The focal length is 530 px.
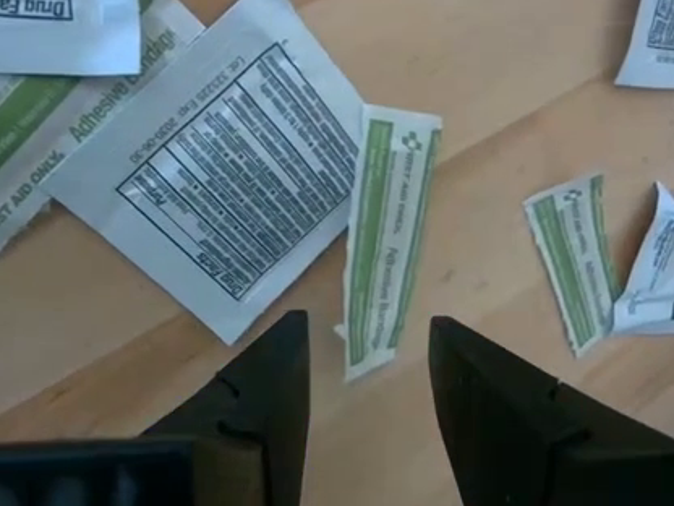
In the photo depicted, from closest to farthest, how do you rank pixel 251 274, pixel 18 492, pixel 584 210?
pixel 18 492 < pixel 251 274 < pixel 584 210

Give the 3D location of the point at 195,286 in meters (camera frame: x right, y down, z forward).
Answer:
(-0.029, 0.007, 0.109)

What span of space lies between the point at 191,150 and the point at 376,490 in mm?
107

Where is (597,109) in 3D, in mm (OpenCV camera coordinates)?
(68, -37, 137)

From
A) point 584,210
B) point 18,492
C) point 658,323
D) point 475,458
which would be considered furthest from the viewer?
point 658,323

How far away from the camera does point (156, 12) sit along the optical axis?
0.09 m

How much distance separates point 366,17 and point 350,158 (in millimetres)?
29

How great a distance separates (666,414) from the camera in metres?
0.20

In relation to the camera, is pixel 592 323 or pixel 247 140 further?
pixel 592 323

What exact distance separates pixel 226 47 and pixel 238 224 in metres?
0.03

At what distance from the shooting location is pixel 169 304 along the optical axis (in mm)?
108

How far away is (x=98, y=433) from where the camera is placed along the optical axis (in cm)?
11.0

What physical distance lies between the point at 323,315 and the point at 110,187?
5.4 cm

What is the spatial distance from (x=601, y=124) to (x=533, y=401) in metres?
0.10

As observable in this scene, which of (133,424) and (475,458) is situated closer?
(475,458)

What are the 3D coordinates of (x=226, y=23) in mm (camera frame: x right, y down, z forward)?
(-20, -42, 94)

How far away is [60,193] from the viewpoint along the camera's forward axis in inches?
3.64

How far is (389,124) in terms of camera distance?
114mm

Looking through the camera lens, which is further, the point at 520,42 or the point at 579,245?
the point at 579,245

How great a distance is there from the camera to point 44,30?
82mm

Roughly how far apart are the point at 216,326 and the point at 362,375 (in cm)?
4.1

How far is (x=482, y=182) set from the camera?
0.425 feet

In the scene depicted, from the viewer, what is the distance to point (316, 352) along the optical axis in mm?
126
